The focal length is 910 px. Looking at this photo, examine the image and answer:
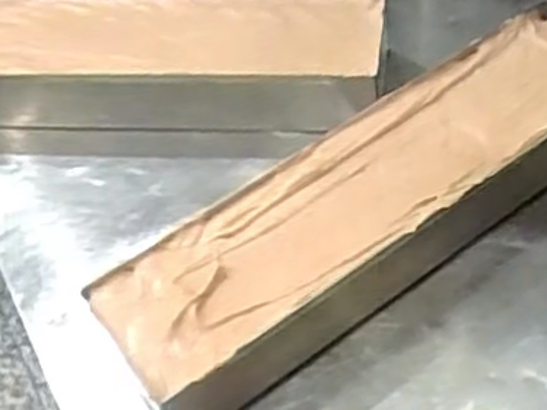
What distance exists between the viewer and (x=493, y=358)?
22.61 inches

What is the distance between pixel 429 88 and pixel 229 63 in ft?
0.487

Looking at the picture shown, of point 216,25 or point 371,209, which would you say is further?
point 216,25

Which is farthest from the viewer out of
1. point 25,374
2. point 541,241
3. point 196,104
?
point 25,374

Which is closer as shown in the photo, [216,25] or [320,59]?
[320,59]

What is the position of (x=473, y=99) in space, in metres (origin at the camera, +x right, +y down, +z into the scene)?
(0.143, -0.075, 0.648)

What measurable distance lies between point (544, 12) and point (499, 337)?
27.0 cm

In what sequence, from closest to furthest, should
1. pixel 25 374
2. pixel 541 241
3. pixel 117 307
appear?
pixel 117 307, pixel 541 241, pixel 25 374

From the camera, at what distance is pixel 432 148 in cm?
61.4

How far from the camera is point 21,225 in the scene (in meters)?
0.697

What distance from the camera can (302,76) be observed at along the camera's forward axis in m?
0.670

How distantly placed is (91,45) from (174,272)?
25.5 cm

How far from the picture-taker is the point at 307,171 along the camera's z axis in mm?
608

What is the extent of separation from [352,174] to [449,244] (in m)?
0.080

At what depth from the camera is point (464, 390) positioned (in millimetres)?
563

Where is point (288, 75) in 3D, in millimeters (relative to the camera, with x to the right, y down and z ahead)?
(11, -95, 667)

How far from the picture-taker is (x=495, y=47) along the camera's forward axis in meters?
0.670

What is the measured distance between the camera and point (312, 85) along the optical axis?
68.0cm

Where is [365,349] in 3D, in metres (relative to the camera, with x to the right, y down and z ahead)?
(0.060, 0.093, 0.594)

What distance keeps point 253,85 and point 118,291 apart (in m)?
0.196

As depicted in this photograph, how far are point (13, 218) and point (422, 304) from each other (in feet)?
1.034

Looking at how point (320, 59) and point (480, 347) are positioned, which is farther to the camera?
point (320, 59)

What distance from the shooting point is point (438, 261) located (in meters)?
0.613
